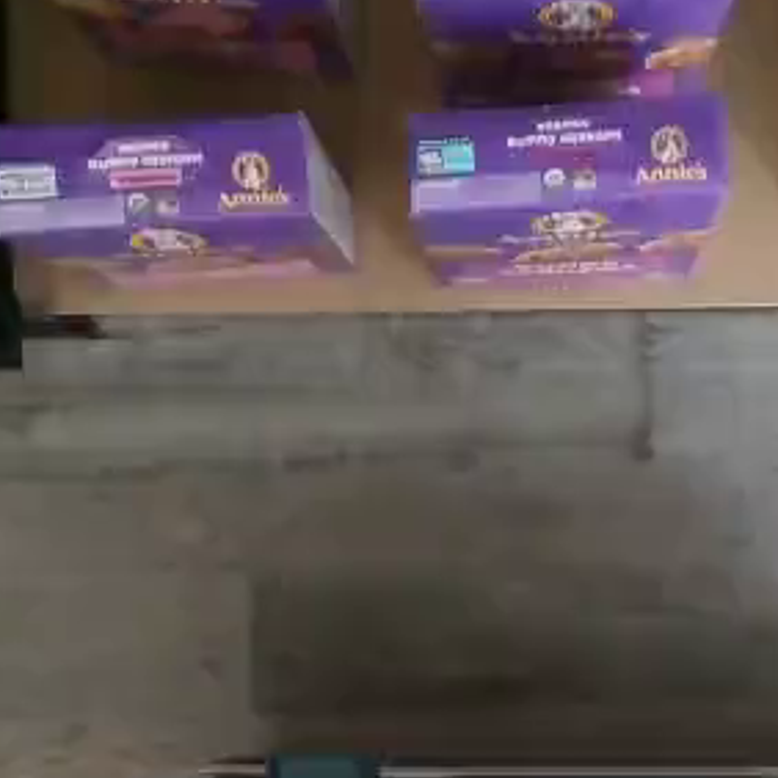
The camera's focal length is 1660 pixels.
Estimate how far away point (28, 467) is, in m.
1.002
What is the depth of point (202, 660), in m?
0.998
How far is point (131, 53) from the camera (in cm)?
88.0
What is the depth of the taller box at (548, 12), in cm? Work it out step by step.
Physical span ≈ 13.5 cm
Edge pixels: (420, 12), (726, 12)
Apparent span = 726 - 420 = 306 px
Distance = focal length × physical span / apparent span = 1660 × 13.5 / 306 = 73.2 cm
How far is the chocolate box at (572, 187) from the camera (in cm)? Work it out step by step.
Physical span ≈ 13.6 cm
Edge pixels: (412, 190), (726, 185)
Apparent span = √((726 - 412)² + (190 - 185)²) = 314 px
Distance = focal length × physical span / apparent span = 1660 × 13.6 / 314 = 71.9 cm
